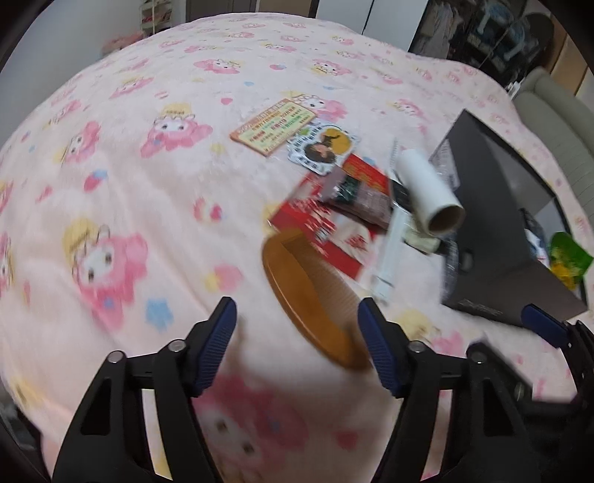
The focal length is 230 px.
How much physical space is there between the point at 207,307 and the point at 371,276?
0.126 metres

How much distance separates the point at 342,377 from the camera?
0.134 metres

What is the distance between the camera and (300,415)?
0.384 ft

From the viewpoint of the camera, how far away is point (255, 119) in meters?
0.241

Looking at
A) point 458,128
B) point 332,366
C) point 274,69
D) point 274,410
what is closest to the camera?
point 274,410

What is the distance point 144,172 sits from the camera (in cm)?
18.0

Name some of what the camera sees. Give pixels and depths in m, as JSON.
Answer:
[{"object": "comb", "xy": [308, 297], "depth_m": 0.153}, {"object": "blanket", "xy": [155, 193], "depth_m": 0.173}]

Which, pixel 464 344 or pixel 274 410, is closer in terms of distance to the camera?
pixel 274 410

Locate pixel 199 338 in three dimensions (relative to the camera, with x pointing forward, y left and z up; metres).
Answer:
(0.081, 0.039, -0.039)

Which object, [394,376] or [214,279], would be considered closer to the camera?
[394,376]

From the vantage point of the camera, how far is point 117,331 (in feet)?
0.360

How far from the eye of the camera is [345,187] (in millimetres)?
201

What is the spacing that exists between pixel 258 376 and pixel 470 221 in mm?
231

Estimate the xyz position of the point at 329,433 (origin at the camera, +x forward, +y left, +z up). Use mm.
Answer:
(113, -23, -130)

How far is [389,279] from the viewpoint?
17.6cm

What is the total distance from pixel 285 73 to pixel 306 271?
1.220ft

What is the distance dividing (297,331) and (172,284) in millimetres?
92

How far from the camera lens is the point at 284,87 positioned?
0.984 feet
